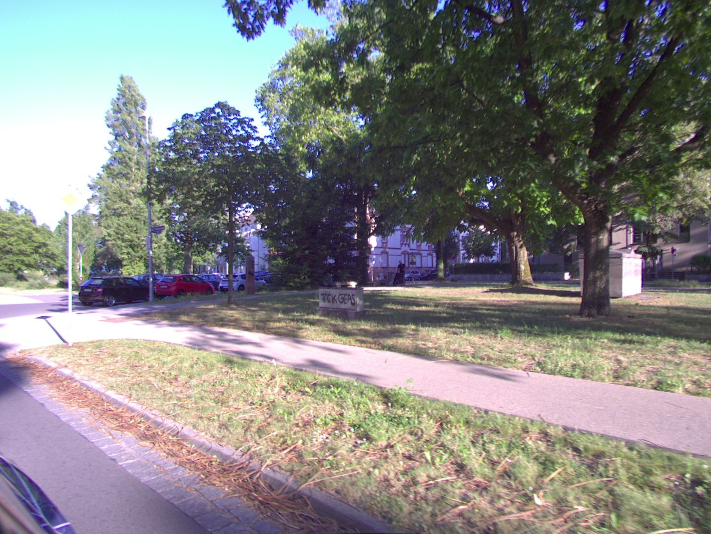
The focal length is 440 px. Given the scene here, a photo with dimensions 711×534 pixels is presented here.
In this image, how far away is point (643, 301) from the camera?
526 inches

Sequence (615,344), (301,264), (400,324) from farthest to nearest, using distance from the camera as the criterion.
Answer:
(301,264)
(400,324)
(615,344)

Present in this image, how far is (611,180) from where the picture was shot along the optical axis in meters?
8.50

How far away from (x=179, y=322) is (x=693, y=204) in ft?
137

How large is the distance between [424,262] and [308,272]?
52.3 meters

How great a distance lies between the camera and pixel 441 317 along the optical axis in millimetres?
10161

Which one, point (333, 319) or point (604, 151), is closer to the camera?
point (604, 151)

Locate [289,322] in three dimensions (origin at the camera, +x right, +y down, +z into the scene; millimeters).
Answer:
(-1515, 1249, 10291)

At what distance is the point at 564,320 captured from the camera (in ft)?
29.2

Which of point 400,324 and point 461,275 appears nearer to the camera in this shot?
point 400,324

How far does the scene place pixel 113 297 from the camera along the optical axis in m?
22.7

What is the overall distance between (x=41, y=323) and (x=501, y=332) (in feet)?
43.4

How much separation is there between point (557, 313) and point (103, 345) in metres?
9.63

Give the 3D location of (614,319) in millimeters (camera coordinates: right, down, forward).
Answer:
(5228, 1037, 8704)

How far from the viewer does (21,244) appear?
6387 centimetres

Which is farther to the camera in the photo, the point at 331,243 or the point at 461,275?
the point at 461,275

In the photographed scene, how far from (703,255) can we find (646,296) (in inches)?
1103

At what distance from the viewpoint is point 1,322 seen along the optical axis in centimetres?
1475

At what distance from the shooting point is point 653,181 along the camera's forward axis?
781 centimetres

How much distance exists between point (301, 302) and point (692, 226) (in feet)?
140

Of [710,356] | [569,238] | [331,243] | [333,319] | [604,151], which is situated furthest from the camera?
[569,238]

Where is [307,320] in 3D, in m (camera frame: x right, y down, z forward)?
(-1.11, 1.22, 10.48)

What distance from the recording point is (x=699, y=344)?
20.0 ft
